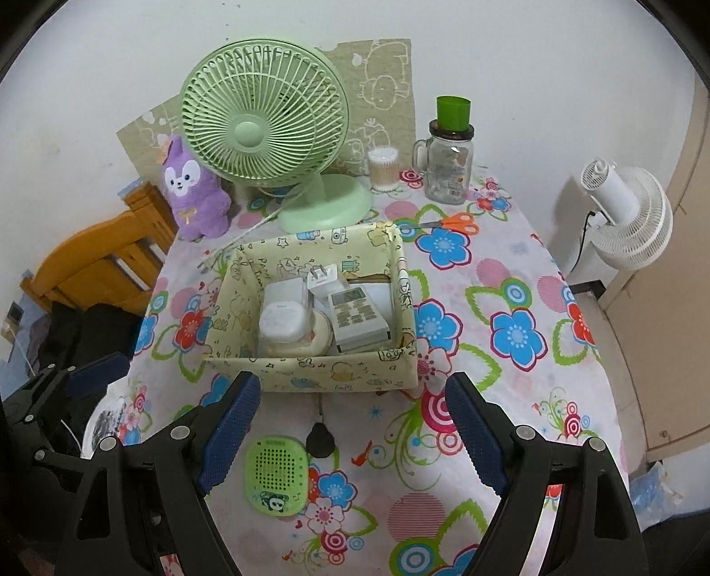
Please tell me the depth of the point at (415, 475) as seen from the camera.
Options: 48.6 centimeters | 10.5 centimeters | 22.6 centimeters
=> 22.6 centimeters
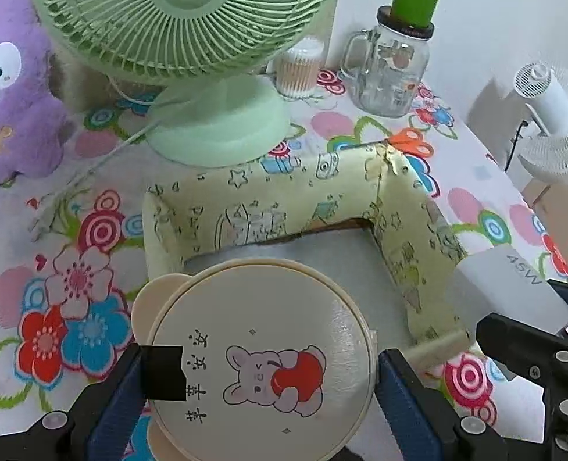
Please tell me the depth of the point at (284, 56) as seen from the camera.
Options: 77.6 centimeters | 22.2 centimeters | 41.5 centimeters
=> 41.5 centimeters
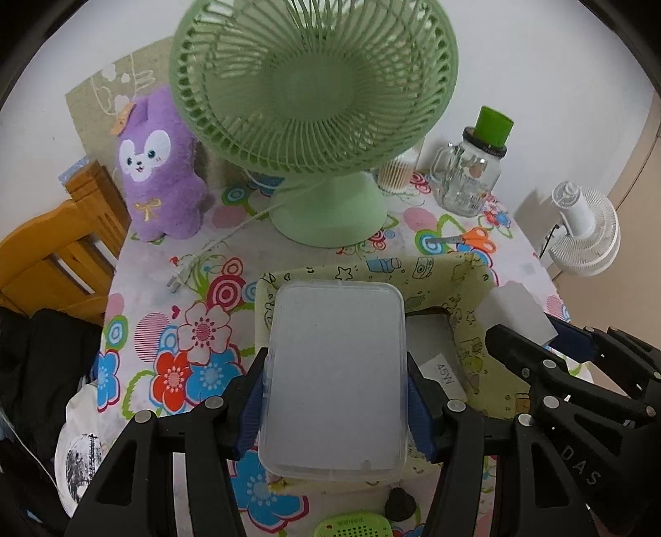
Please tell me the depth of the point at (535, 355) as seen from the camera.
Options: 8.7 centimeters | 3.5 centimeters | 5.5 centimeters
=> 8.7 centimeters
